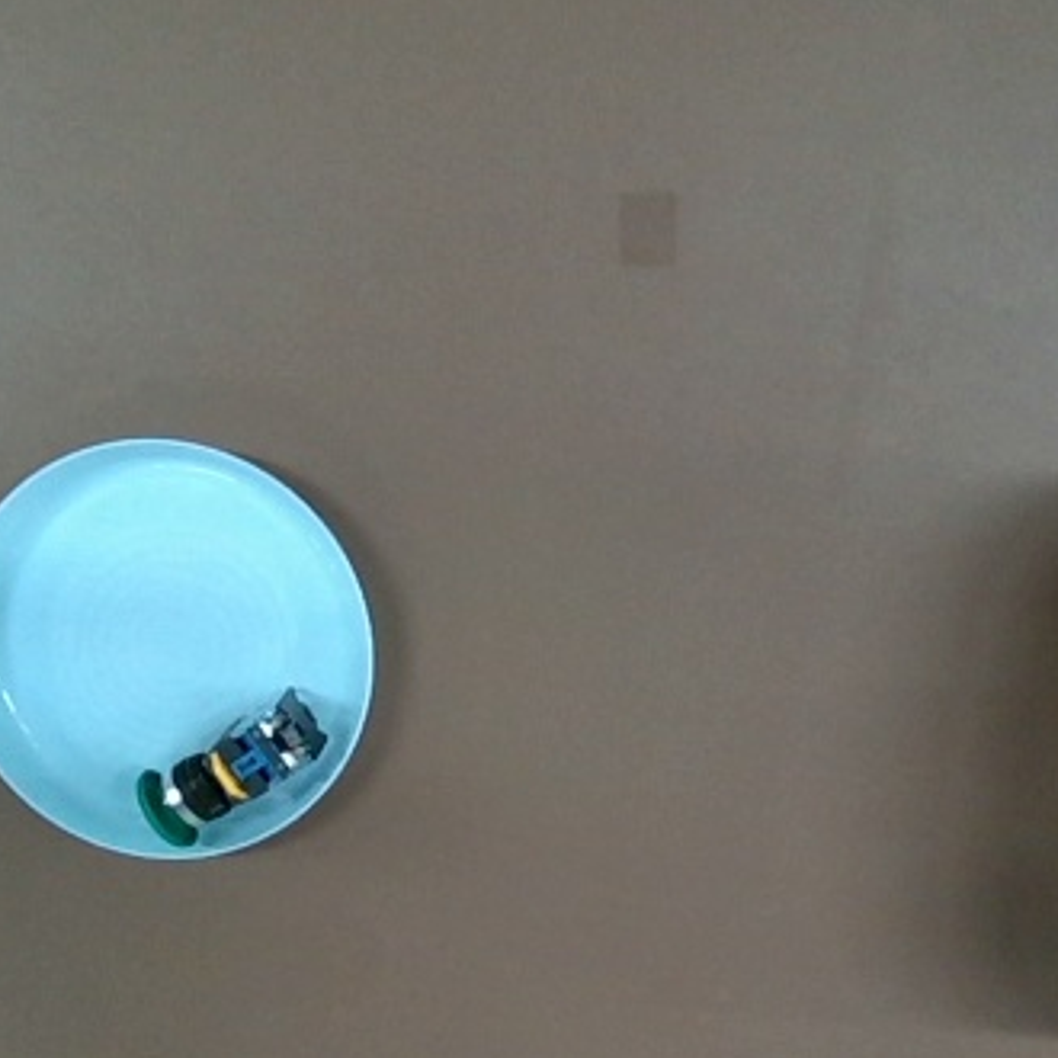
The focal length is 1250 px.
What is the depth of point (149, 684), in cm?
55.2
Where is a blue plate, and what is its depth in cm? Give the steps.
Position in the image: (113, 607)
Edge pixels: (163, 440), (163, 860)
Apparent size = 860 − 440 = 420 px
True size ≈ 18.2 cm
Distance from the camera = focal length × true size ÷ apparent size = 1250 × 18.2 ÷ 420 = 54.2 cm
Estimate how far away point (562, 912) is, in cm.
56.8
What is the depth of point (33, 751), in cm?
55.4
